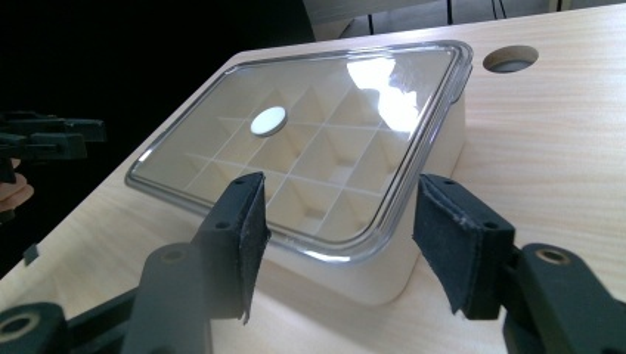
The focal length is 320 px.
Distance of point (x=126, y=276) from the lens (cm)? 35.5 cm
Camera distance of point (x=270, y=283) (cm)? 27.1 cm
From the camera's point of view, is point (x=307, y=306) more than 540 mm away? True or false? False
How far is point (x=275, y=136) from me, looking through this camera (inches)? 12.9 in
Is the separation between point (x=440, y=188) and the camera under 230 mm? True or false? True
